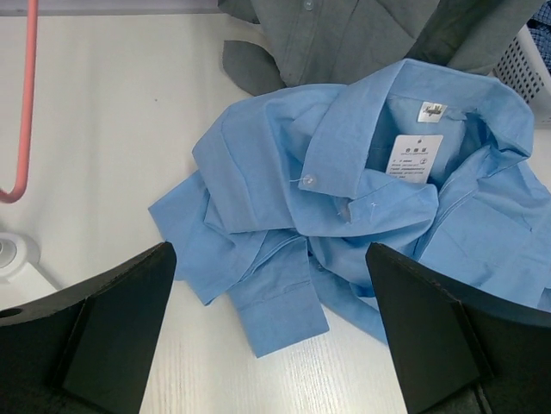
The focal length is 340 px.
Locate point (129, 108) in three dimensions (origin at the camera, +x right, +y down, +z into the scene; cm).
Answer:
(-22.2, -15.4, 50.4)

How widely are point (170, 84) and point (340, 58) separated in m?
0.287

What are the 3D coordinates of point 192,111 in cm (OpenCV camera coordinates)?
(-12.9, -15.0, 51.1)

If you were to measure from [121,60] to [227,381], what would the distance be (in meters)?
0.501

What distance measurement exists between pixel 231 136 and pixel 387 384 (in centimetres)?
33.5

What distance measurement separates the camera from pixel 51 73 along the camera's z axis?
51.5 cm

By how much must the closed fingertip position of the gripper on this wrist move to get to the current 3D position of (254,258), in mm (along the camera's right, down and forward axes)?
(-24, 37, 243)

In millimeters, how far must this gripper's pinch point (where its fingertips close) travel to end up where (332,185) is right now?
136

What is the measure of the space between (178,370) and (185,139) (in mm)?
308

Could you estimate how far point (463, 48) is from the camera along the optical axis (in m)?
0.329

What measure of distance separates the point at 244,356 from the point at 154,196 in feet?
0.779

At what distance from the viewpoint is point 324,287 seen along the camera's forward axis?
0.421 m

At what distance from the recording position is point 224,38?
57.2 centimetres

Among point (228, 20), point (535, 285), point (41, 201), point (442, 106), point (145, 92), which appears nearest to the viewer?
point (442, 106)

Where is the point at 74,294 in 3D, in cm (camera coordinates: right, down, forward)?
(-5.4, 2.2, 8.8)

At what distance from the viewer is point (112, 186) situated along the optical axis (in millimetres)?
454

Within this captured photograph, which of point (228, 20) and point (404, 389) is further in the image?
point (228, 20)

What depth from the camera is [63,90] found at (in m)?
0.505

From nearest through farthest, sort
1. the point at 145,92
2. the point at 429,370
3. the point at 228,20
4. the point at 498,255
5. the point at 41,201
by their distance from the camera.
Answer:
the point at 429,370
the point at 498,255
the point at 41,201
the point at 145,92
the point at 228,20

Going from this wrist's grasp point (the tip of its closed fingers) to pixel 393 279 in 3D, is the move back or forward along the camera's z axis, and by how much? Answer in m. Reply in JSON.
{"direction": "back", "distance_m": 0.028}

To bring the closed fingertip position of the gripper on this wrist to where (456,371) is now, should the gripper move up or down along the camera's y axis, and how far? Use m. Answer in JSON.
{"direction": "down", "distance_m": 0.019}

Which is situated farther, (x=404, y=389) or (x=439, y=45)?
(x=439, y=45)

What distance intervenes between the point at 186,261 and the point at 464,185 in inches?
12.62

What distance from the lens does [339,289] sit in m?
0.421

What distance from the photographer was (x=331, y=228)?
0.316 meters

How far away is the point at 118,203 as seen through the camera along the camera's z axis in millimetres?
446

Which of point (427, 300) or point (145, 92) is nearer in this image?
point (427, 300)
